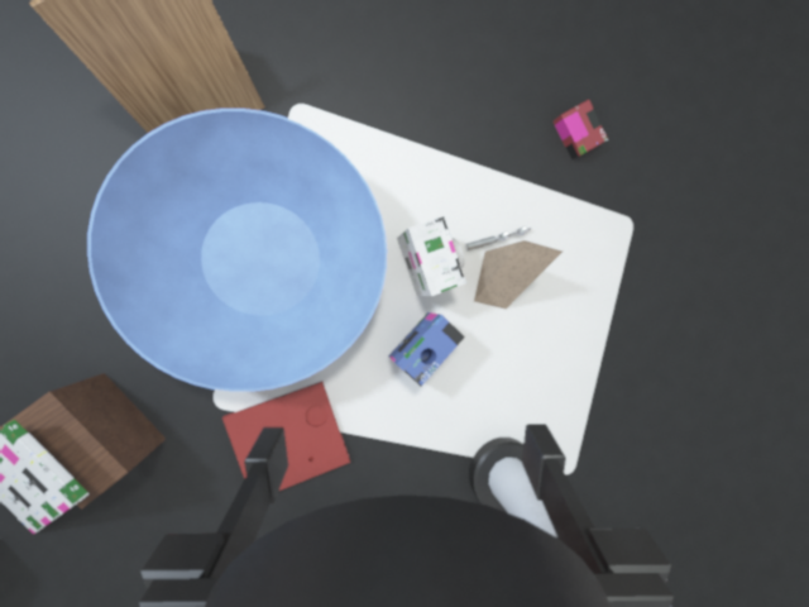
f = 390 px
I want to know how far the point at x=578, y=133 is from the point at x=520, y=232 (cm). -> 14.4
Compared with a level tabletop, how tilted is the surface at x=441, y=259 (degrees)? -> 0
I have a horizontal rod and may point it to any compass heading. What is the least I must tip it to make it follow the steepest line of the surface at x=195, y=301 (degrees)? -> 44
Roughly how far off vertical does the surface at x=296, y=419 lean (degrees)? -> 90
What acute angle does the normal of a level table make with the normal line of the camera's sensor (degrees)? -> 11
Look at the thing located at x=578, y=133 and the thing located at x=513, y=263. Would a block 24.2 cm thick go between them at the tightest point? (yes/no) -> no
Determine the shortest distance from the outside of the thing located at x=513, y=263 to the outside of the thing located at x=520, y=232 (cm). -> 0.6
